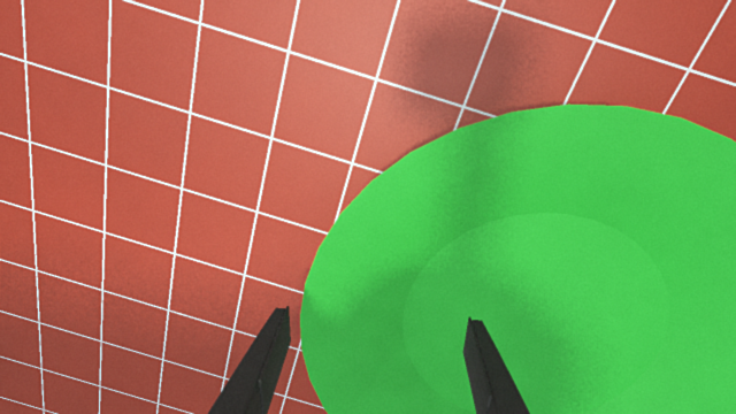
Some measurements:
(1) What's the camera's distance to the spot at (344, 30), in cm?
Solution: 11.8 centimeters.
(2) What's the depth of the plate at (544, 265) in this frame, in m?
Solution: 0.135 meters.
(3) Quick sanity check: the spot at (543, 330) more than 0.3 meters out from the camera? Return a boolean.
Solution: False
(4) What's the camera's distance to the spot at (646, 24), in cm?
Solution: 10.9 centimeters.
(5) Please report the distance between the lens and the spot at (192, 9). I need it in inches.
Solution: 4.7 inches.
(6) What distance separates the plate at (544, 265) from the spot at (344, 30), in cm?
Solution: 9.8 centimeters.
